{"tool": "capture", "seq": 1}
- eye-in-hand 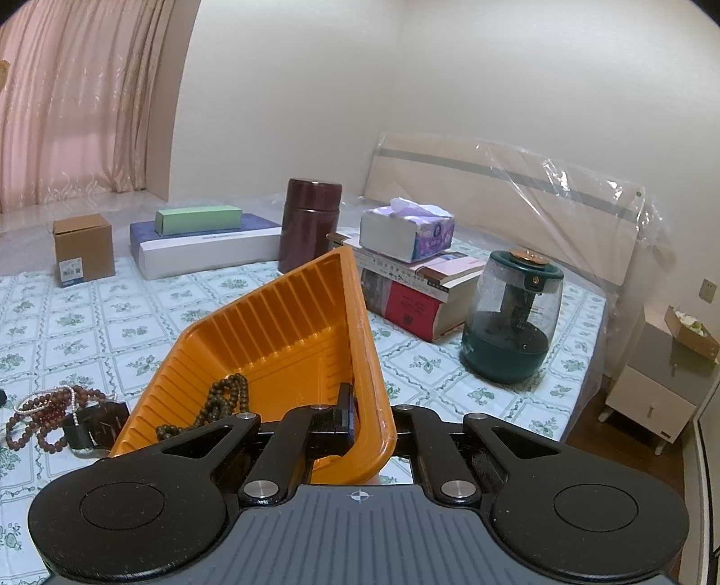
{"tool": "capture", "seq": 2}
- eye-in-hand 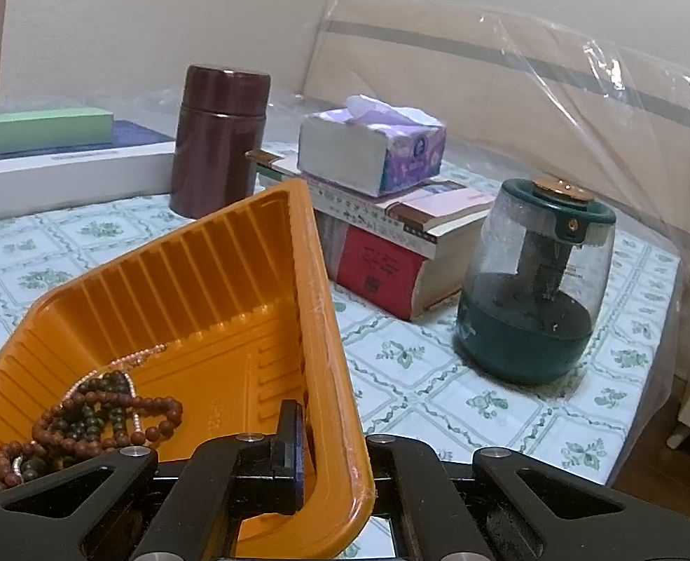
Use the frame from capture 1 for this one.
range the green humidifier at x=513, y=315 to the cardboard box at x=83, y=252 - 70.2 cm
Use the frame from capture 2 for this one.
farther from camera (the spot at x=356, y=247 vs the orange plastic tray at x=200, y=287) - the spot at x=356, y=247
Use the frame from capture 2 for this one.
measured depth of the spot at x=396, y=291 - 48.8 cm
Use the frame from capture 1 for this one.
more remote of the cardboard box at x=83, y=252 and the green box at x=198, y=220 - the green box
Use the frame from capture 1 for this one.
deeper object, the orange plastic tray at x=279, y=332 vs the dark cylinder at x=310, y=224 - the dark cylinder
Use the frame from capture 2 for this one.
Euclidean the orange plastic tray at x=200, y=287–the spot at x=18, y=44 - 127.5 cm
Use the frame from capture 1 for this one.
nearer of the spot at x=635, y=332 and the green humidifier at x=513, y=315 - the green humidifier at x=513, y=315
